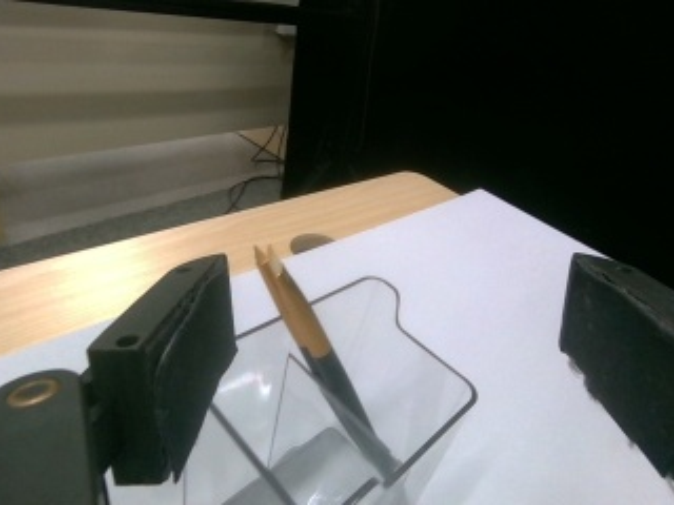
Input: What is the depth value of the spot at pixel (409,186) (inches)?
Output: 22.7 in
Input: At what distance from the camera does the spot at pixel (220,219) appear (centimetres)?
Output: 42.8 cm
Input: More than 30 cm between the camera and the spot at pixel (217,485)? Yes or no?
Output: no
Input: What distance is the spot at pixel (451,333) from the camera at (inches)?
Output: 12.7 in
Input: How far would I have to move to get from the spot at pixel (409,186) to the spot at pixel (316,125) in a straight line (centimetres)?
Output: 95.4 cm
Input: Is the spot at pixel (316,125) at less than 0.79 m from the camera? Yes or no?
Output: no
